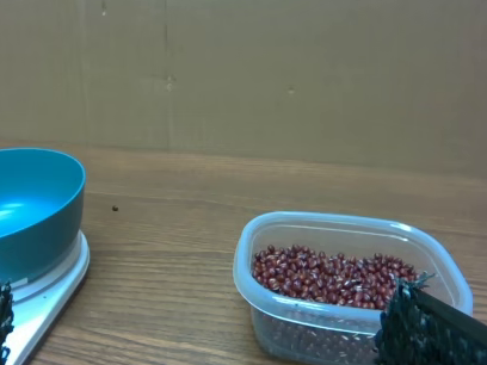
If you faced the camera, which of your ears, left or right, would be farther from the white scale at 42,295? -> Left
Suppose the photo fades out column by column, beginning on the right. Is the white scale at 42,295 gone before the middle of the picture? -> No
